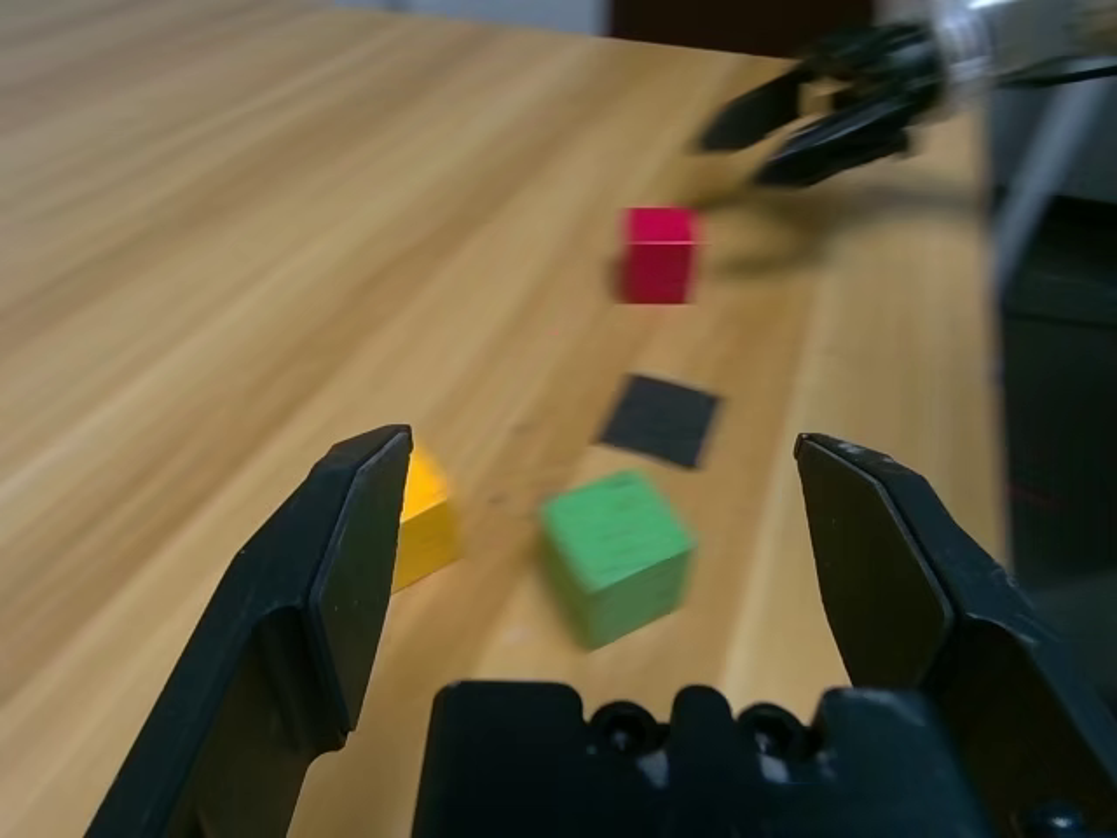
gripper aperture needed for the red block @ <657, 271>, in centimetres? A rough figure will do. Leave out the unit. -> 4
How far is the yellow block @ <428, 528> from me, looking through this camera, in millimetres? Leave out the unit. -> 240
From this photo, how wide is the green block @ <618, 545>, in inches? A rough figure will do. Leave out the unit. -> 2
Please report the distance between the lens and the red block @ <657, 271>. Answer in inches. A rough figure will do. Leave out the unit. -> 15
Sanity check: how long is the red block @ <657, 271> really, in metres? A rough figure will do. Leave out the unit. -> 0.05
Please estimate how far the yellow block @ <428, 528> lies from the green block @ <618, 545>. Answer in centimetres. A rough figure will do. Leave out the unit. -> 7
